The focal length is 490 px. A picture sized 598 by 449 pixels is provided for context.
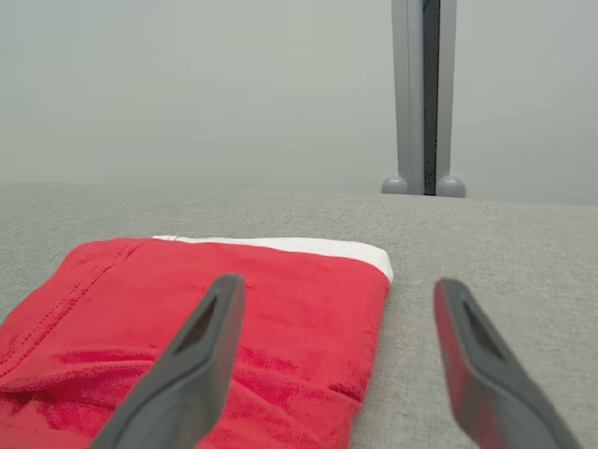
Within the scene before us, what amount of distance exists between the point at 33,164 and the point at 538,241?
2.923 ft

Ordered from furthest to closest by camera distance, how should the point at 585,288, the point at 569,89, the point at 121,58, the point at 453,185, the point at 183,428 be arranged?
the point at 121,58
the point at 453,185
the point at 569,89
the point at 585,288
the point at 183,428

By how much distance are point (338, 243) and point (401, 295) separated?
4.5 centimetres

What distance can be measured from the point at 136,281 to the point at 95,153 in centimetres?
69.1

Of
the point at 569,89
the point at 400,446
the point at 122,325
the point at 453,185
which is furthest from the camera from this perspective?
the point at 453,185

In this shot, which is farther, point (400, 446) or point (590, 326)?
point (590, 326)

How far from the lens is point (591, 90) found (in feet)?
1.80

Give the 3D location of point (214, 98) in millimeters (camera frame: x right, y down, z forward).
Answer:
(-118, -180, 724)

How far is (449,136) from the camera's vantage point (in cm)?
63.7

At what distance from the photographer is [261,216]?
37.7cm

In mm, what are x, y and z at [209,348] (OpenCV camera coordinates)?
(-15, 21, 83)

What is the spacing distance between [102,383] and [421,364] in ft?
0.43

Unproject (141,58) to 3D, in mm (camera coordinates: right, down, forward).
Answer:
(-223, -236, 734)

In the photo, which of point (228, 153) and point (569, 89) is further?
point (228, 153)

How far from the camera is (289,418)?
16.5cm

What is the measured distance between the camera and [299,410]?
0.17 meters

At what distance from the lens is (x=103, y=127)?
819 mm

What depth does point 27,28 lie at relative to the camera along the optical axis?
780mm

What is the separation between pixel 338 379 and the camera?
0.18m

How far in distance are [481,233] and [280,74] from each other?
0.44 m

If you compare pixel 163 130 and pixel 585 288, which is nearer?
pixel 585 288

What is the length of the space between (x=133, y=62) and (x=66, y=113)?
0.570 feet

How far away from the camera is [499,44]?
0.56m
